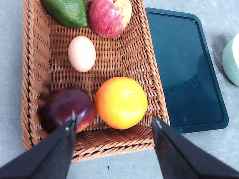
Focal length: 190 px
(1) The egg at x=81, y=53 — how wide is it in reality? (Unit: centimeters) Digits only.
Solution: 4
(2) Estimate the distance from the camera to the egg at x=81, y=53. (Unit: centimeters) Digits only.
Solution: 29
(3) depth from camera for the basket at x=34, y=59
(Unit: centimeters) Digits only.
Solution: 25
